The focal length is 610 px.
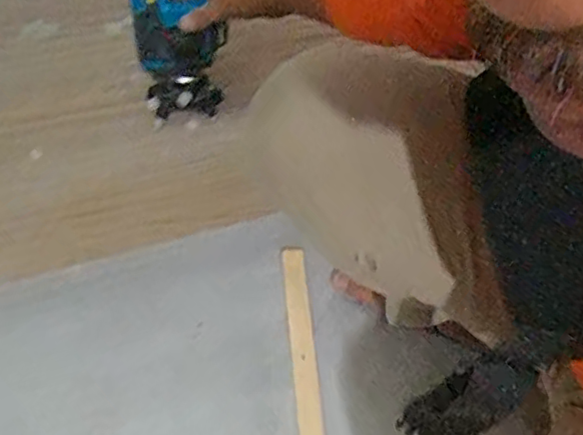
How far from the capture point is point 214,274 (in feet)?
2.478

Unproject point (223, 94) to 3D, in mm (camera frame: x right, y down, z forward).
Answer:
(-97, -175, 860)

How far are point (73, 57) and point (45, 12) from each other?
0.117m

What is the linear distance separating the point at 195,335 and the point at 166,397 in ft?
0.265

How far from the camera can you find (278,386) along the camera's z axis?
0.678 metres

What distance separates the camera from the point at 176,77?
32.16 inches

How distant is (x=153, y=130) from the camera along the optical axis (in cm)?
85.9

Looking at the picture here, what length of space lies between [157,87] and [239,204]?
0.196 m

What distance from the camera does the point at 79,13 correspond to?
109.6 cm

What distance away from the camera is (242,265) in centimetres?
77.0

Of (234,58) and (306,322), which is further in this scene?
(234,58)

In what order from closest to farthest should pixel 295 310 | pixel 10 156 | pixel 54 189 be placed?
1. pixel 295 310
2. pixel 54 189
3. pixel 10 156

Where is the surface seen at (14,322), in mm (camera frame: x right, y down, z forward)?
(-315, 119, 682)

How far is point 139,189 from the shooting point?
0.814 meters

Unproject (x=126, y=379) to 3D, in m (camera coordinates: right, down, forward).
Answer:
(-0.180, 0.177, 0.659)

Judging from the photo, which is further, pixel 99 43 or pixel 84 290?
pixel 99 43

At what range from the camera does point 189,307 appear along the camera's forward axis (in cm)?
72.3

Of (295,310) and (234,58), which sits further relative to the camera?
(234,58)

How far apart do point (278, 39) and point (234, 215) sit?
0.262 meters

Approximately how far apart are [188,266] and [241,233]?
0.276ft

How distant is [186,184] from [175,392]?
11.89 inches

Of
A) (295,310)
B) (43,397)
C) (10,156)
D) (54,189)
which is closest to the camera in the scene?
(43,397)

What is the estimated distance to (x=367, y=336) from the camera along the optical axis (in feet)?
2.316
